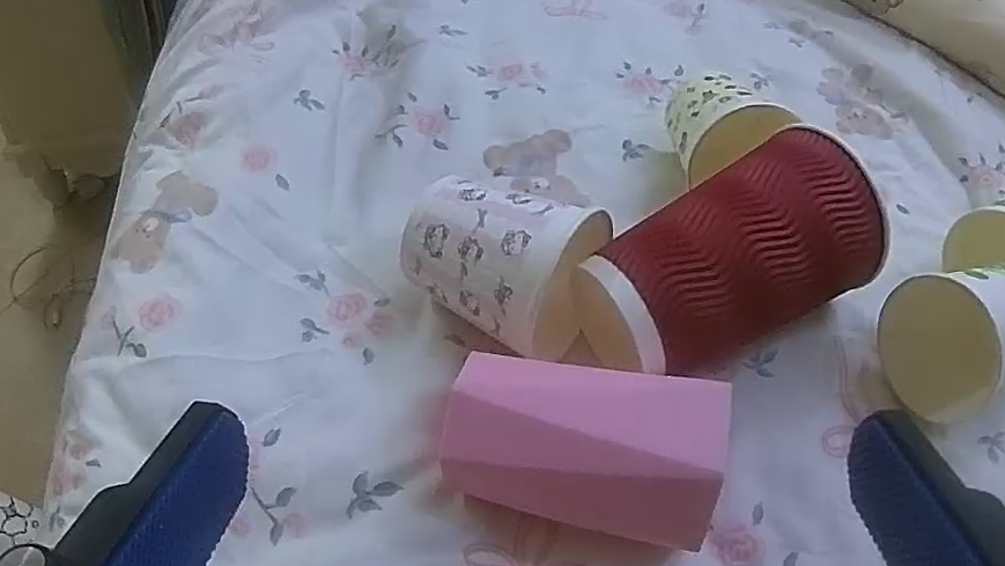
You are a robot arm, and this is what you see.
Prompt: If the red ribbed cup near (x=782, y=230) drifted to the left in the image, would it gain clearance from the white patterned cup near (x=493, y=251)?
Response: no

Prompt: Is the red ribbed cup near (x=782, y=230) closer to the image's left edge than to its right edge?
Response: no

